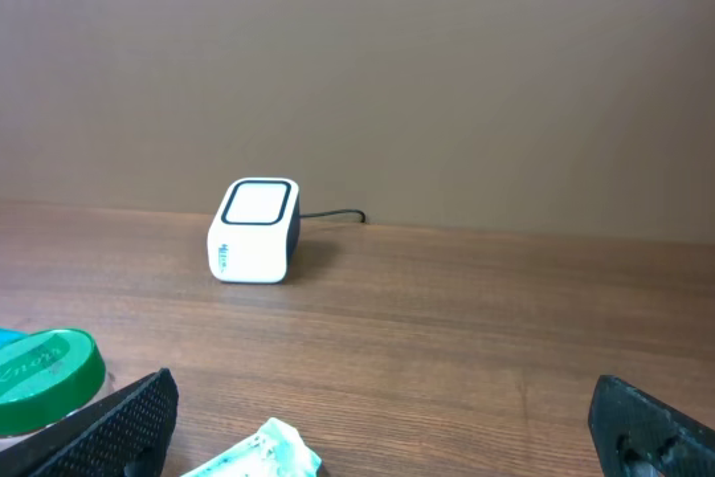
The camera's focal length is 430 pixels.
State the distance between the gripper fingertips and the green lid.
0.249 m.
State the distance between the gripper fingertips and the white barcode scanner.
0.413 m.
